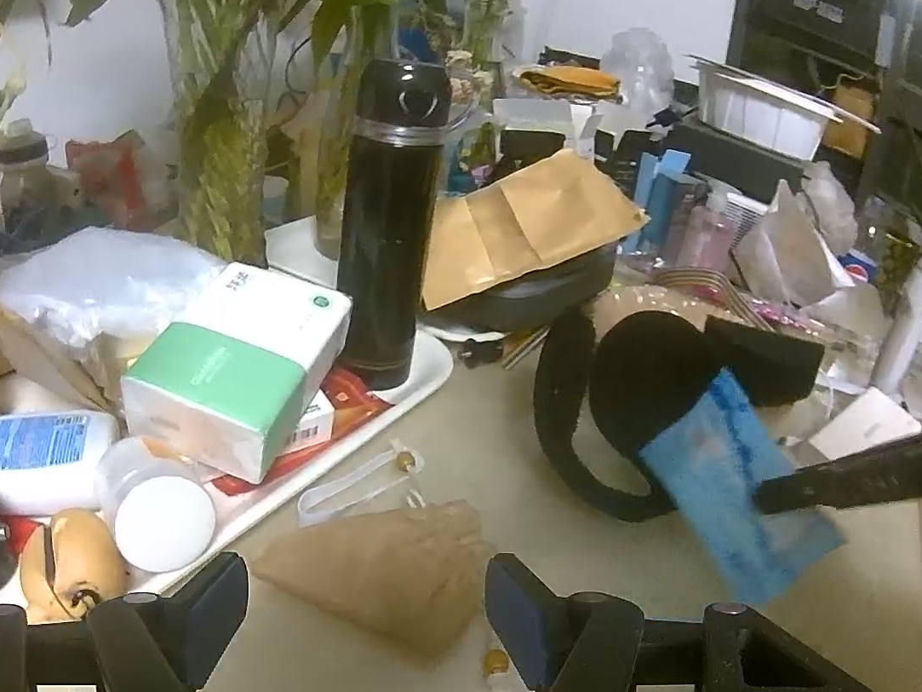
If a push sent the packet at pixel x=735, y=485 sliding away from the beige cloth pouch, which direction would it head from the camera's viewpoint, left or right?
Right.
Is it true or false that the packet at pixel x=735, y=485 lies on the side of the black flask opposite the right?
False.
Because of the green-and-white tissue box at pixel x=237, y=374, which side of the frame is the risky lane, left or right?
Left.
If a horizontal line sweeps down the photo from its top edge, which would it touch first, the packet at pixel x=735, y=485 or the black flask?
The black flask.
Trimming the image upward from its lower edge, which of the black flask or the beige cloth pouch is the last to be trimmed off?
The black flask.
If the green-and-white tissue box at pixel x=237, y=374 slid sideways at a constant speed, which way, right or left, would get it out of the photo sooner?
Left.
